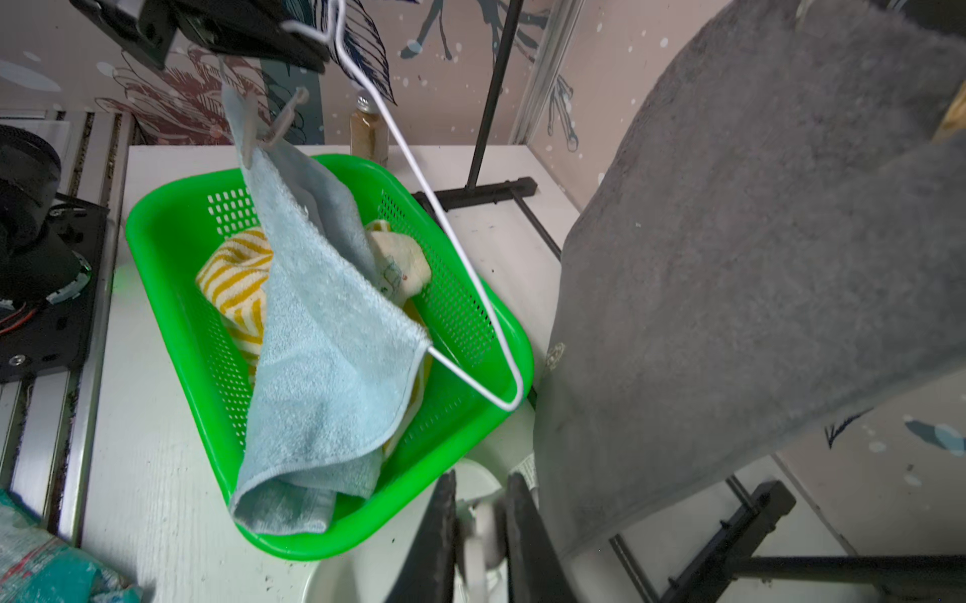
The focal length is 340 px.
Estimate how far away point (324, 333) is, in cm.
30.1
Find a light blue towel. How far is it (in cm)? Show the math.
Location: (343, 348)
Opposite edges: (326, 529), (339, 181)
Size in the image = √((339 - 326)² + (529 - 181)²) = 348 px
True size ≈ 30.8 cm
Distance from the camera = focal length × true size / size in the image = 340 × 30.8 / 348 = 30.1 cm
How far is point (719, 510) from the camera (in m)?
0.404
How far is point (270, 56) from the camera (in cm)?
23.0
